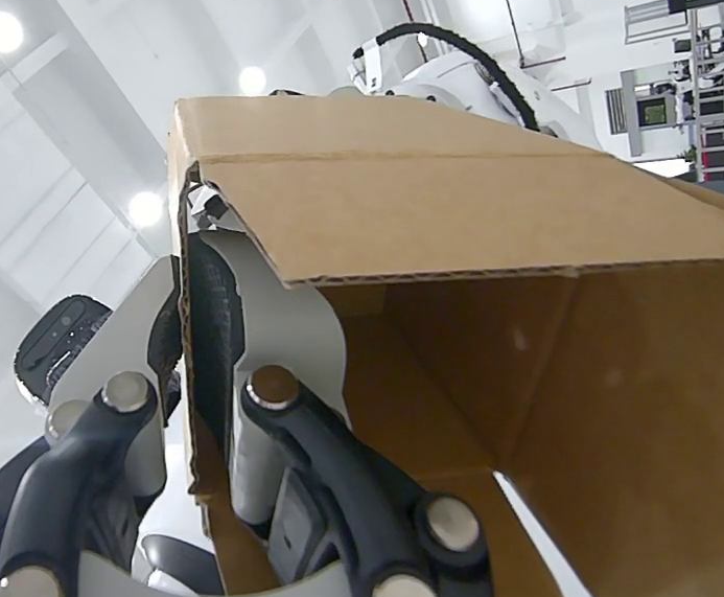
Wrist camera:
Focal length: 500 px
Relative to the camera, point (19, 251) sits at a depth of 295.9 cm.
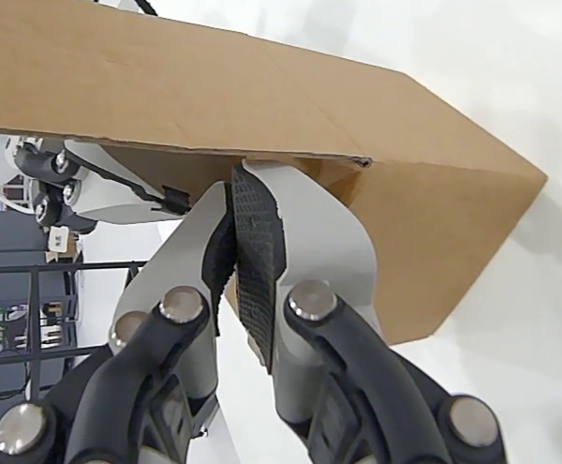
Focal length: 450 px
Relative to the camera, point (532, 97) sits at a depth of 14.9 cm.
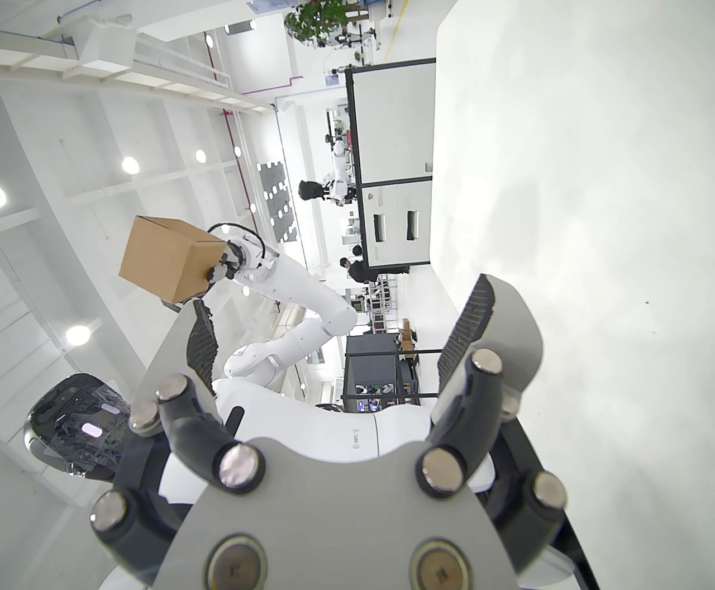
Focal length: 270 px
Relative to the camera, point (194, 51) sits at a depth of 482.2 cm.
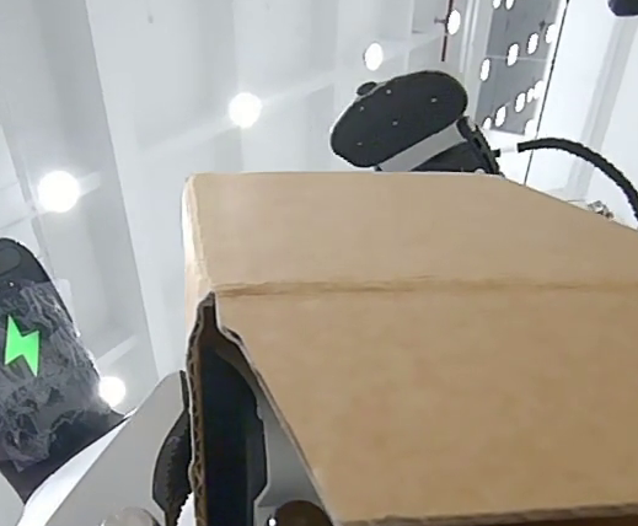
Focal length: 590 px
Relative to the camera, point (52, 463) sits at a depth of 47.6 cm.
